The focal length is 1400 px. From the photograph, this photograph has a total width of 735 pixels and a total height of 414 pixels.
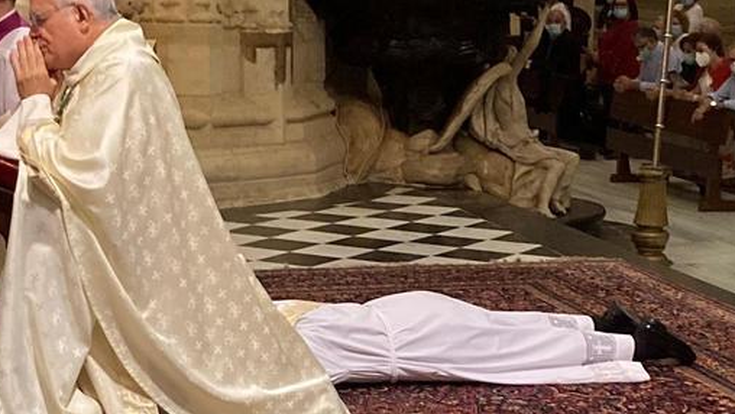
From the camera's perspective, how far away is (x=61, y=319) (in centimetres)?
369

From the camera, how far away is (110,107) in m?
3.62

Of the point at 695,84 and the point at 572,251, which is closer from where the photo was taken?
the point at 572,251

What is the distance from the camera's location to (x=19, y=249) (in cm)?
363

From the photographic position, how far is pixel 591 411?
4.76 metres

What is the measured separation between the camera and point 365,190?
9.04 metres

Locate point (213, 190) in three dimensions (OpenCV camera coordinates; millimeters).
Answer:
(-901, -100, 8233)

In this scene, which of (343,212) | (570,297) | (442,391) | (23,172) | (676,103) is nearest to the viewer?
(23,172)

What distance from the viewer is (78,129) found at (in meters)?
3.63

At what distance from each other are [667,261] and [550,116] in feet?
15.8

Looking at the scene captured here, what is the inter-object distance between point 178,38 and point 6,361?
4.96m

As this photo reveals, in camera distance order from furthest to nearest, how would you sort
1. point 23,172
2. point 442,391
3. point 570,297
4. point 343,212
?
1. point 343,212
2. point 570,297
3. point 442,391
4. point 23,172

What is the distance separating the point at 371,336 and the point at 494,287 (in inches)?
68.3

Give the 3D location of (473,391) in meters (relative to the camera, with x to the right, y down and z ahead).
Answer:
(0.37, 0.64, 4.93)

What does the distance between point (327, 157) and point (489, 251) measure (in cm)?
193

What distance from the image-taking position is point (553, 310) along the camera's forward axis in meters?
6.15

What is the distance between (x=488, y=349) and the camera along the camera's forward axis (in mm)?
5011

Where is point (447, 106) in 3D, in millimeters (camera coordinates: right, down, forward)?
(542, -678, 9416)

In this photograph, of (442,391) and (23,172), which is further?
(442,391)

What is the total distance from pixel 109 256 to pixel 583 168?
8.53m

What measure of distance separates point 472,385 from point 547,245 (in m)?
2.66

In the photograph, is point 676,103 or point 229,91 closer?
point 229,91

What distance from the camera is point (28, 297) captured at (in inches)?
144
